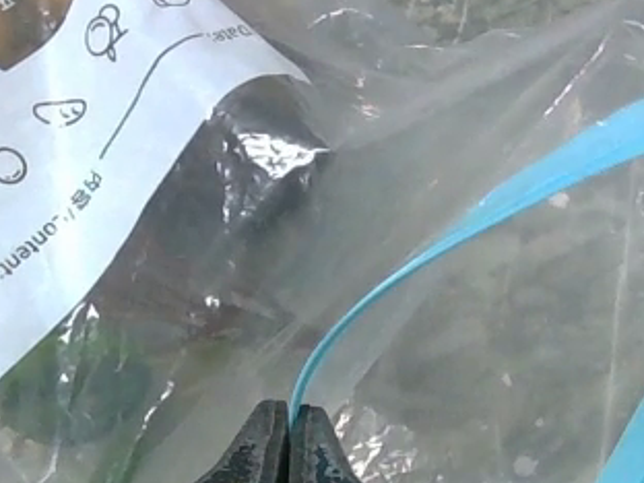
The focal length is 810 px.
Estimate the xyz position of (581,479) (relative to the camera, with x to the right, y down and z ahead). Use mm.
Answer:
(85, 78, 258)

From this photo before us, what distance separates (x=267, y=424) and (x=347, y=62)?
199mm

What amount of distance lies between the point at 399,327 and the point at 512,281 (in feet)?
0.16

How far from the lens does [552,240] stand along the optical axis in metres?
0.28

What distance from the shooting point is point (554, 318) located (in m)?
0.27

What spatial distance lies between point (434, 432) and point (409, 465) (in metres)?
0.01

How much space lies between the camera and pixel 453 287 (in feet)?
0.89

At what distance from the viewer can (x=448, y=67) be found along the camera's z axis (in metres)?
0.31

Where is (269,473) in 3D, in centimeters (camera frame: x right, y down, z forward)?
(-0.7, 3.2, 10.9)

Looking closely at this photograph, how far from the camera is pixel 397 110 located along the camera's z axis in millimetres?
300

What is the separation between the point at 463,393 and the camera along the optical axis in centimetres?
26.1

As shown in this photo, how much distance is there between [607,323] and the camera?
0.28 m

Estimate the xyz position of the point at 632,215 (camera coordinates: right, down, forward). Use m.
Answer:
(0.111, -0.009, 0.290)

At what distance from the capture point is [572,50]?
1.017 ft

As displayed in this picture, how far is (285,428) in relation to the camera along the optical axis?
0.428ft

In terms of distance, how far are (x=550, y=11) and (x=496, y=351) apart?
13.3 centimetres

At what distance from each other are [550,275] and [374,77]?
0.10m
